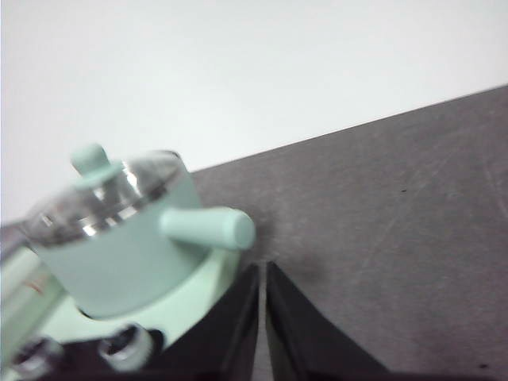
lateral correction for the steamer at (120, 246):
left
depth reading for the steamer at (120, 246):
298 millimetres
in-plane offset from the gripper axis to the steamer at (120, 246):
left by 117 millimetres, down by 80 millimetres
